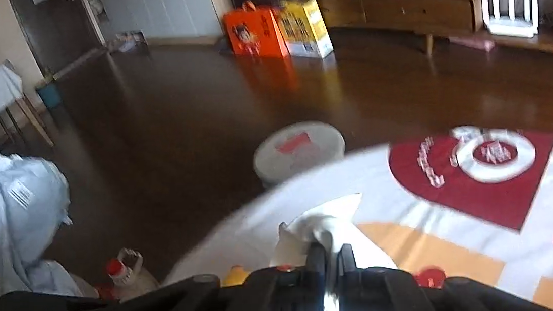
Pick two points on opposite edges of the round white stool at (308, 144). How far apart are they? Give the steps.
Real size ≈ 27.3 cm
Edges: (253, 167), (339, 132)
Size in the image = √((339 − 253)² + (167 − 132)²) = 93 px
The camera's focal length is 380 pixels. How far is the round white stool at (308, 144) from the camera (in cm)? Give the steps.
Distance from the camera = focal length × real size ÷ size in the image = 380 × 27.3 ÷ 93 = 111.5 cm
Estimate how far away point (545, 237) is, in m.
0.34
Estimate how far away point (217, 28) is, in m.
2.67
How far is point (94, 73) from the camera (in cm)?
346.9
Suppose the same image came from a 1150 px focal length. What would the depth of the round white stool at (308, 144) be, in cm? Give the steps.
Distance from the camera = focal length × real size ÷ size in the image = 1150 × 27.3 ÷ 93 = 337.6 cm
